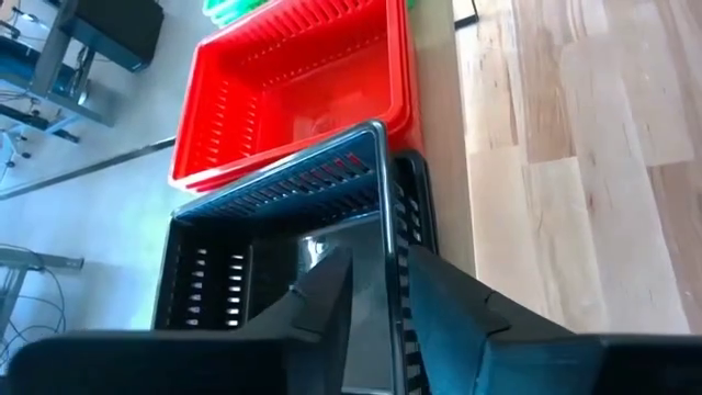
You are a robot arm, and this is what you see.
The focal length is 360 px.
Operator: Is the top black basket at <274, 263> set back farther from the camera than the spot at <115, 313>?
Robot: Nope.
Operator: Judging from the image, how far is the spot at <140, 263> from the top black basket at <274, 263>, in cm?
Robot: 219.8 centimeters.
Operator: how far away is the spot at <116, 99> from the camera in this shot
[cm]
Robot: 295.1 centimeters.
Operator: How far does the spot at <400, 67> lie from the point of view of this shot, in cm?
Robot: 16.4 centimeters.
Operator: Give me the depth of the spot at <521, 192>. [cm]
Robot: 32.3 centimeters.
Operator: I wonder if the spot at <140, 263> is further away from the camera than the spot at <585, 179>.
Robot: Yep.
